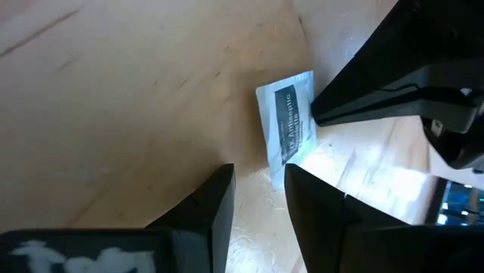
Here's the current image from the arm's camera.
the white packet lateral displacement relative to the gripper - 10mm right
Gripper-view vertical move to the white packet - up
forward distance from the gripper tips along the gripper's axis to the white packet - 22mm
